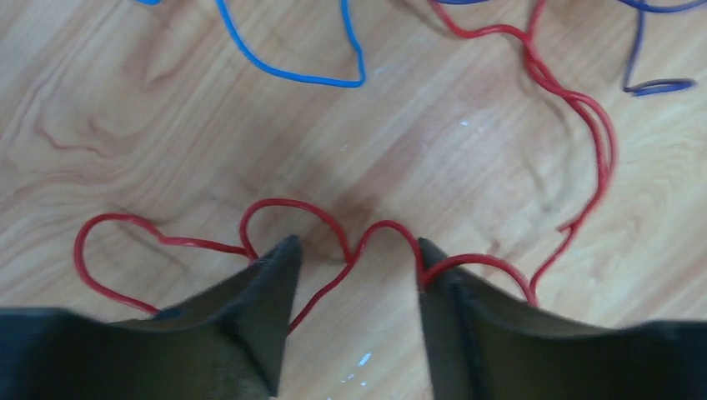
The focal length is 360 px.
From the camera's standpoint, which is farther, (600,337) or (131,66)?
(131,66)

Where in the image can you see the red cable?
[287, 201]

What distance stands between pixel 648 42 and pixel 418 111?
9.9 cm

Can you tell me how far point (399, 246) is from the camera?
0.157m

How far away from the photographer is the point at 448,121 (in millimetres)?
147

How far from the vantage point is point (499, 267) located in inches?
6.30

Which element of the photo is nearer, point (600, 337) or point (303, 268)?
point (600, 337)

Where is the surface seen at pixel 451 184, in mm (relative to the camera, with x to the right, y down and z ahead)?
(39, -8, 153)

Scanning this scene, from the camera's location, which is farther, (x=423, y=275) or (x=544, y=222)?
(x=544, y=222)

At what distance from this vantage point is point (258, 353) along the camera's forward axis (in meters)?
0.089

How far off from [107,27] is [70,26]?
0.49 inches

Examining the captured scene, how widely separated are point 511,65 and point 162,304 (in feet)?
0.580

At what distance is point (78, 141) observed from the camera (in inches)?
5.40

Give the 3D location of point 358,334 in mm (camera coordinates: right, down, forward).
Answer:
(0, 60, 166)

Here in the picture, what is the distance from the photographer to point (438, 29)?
13.8cm

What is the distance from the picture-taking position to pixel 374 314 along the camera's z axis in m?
0.164

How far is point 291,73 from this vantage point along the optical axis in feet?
0.452

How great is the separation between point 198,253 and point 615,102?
18.7cm
